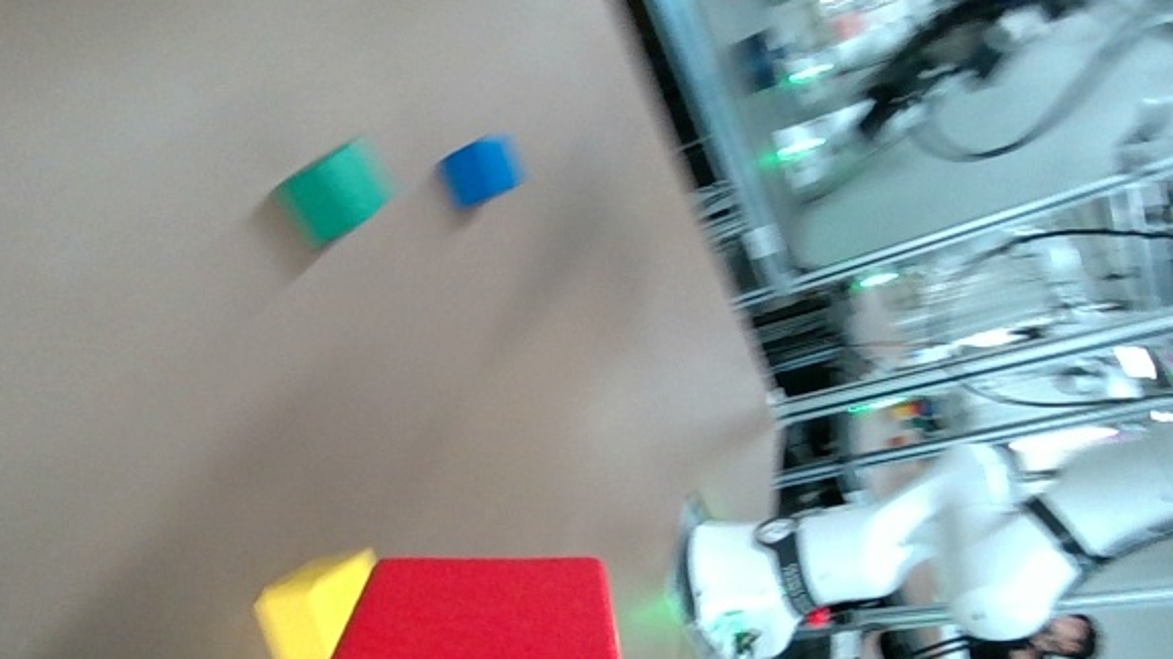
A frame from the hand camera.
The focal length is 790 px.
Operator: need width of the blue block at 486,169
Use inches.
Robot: ~2.6 inches
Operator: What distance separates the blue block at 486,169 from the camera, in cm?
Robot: ~70.4 centimetres
